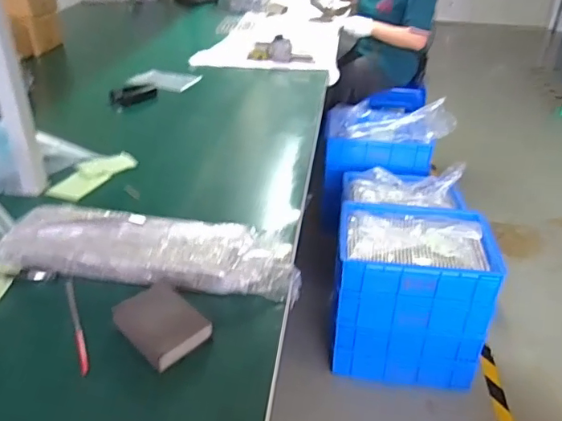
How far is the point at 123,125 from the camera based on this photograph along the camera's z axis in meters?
1.214

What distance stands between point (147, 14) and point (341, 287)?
158.3 cm

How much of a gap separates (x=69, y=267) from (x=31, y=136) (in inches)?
10.15

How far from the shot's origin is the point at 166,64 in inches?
73.12

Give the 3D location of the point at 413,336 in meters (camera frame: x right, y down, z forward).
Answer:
(0.336, 0.320, 1.302)

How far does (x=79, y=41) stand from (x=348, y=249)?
146.7cm

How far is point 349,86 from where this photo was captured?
205.4 cm

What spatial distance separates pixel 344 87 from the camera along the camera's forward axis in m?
2.062

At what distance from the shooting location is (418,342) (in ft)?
4.301

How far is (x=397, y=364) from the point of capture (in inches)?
53.28

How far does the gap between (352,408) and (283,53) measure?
38.33 inches

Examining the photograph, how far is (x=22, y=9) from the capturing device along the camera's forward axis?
4.699 feet

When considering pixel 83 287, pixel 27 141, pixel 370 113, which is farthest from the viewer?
pixel 370 113

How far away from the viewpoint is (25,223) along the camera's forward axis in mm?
694

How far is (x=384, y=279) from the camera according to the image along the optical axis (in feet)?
4.068

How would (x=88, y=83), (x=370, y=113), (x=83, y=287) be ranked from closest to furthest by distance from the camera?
(x=83, y=287)
(x=88, y=83)
(x=370, y=113)

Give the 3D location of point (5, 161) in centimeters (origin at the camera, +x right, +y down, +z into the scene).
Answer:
(-45.1, -7.9, 83.6)

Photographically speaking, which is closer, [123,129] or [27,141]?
[27,141]

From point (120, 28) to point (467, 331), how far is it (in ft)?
5.906

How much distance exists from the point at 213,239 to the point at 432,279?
0.722 m

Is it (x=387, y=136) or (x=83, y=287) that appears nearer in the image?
(x=83, y=287)

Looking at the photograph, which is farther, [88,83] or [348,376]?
[88,83]

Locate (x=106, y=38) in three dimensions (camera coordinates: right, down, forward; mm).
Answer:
(-729, -715, 2136)
